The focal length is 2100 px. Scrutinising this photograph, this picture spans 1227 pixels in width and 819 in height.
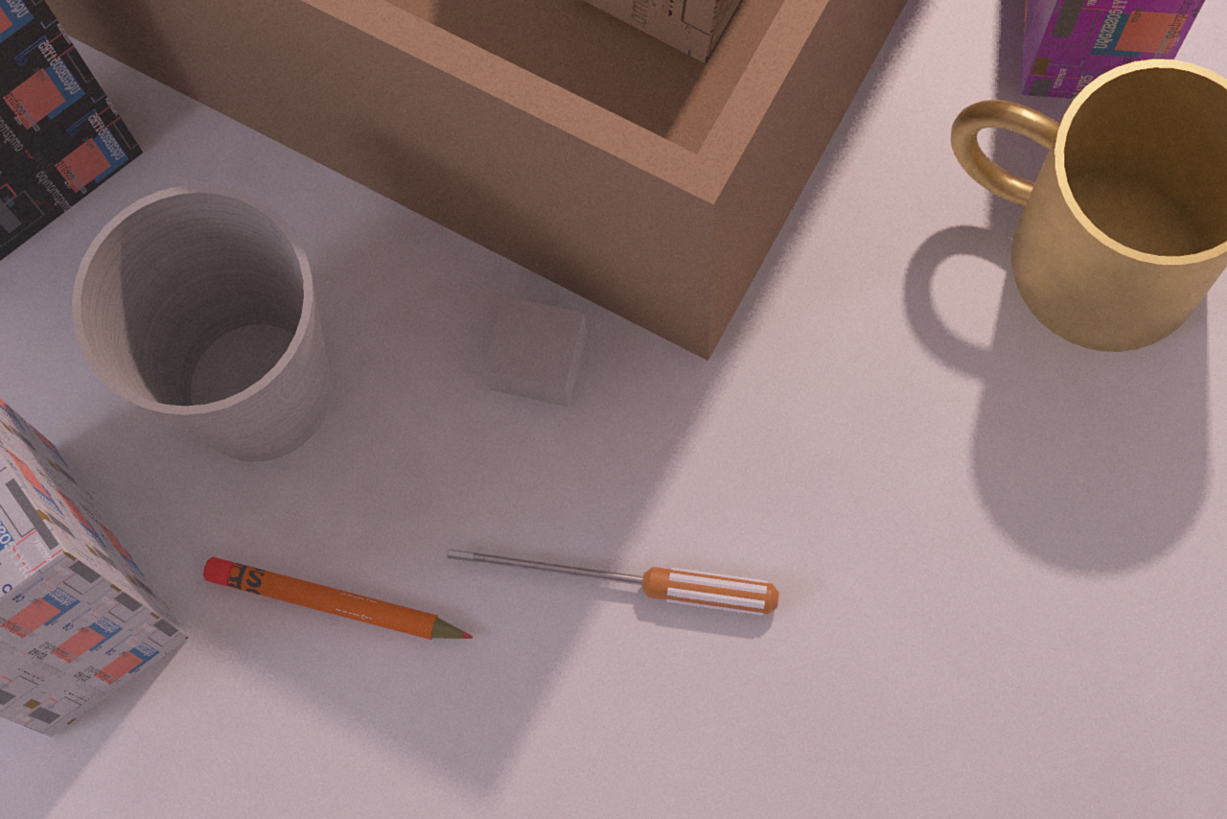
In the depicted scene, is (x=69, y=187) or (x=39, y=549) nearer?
(x=39, y=549)

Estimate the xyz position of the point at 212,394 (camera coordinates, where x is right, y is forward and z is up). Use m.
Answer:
(-0.157, 0.820, 0.006)

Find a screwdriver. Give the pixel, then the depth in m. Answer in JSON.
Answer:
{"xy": [661, 583], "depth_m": 0.786}

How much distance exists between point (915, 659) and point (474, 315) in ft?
0.71

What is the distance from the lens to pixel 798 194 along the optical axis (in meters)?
0.83

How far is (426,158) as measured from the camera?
2.522ft

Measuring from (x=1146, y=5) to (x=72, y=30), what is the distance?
42.5 centimetres

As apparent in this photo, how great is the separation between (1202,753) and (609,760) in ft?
0.72

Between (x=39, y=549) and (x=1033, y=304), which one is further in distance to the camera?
(x=1033, y=304)

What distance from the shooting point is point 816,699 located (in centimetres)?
78.5

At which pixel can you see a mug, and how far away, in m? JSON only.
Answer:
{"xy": [1127, 189], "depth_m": 0.830}

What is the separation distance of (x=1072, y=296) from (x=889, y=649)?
0.486ft

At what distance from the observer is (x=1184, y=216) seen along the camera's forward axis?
826 mm

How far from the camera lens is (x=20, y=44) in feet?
2.40

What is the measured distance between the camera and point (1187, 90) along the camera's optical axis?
75.1 cm

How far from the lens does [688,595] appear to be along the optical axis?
2.576ft

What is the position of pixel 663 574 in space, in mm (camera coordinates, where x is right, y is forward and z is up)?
(19, 787, -62)

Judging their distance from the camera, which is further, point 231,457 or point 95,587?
point 231,457

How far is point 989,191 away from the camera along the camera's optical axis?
31.96 inches
